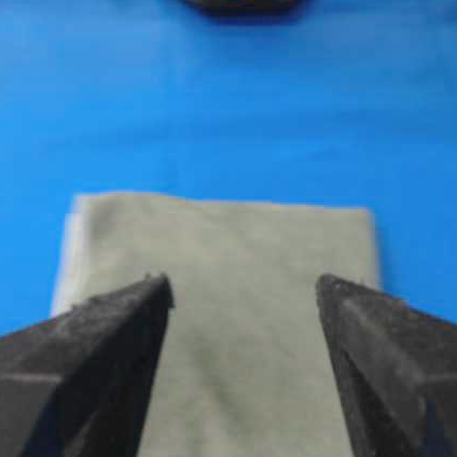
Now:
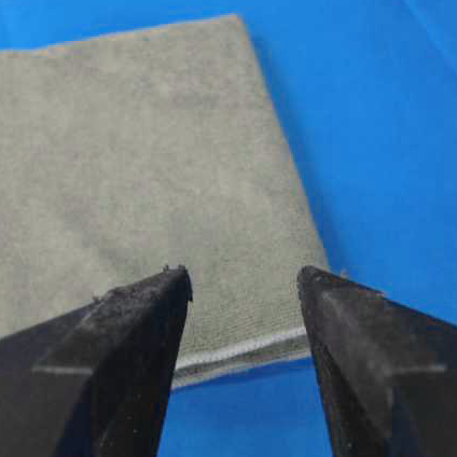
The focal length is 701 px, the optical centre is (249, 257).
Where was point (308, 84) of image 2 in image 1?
[411, 284]
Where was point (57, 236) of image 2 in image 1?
[186, 368]
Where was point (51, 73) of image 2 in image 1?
[207, 224]
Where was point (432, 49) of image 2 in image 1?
out of view
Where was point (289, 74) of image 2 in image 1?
[397, 271]
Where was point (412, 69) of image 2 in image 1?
out of view
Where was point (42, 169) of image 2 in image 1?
[185, 307]
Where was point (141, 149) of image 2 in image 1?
[266, 311]
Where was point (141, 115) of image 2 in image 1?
[272, 281]
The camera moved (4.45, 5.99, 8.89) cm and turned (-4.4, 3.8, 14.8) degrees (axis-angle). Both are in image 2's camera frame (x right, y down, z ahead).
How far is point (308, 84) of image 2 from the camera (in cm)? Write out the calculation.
Same point in image 1: (411, 284)
Lens distortion: small
With the camera's turn undone = (411, 284) rotated by (4.4, -3.8, -14.8) degrees = (358, 195)
Shift in y = 195 - 84 = 111 px
Pixels from centre = 195 - 257 = -62 px
Depth = (focal length × move down - pixels from centre × move ahead) / shift = (701 × 5.99 - (-62) × 8.89) / 111 = (4198.99 - (-551.18)) / 111 = 4750.17 / 111 = 42.8 cm
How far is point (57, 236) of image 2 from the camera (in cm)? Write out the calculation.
Same point in image 1: (186, 368)
Lens distortion: small
With the camera's turn undone = (186, 368) rotated by (4.4, -3.8, -14.8) degrees = (164, 333)
Shift in x = 164 - 57 = 107 px
Pixels from centre = 164 - 249 = -85 px
Depth = (focal length × move right - pixels from centre × move ahead) / shift = (701 × 4.45 - (-85) × 8.89) / 107 = (3119.45 - (-755.65)) / 107 = 3875.1 / 107 = 36.2 cm
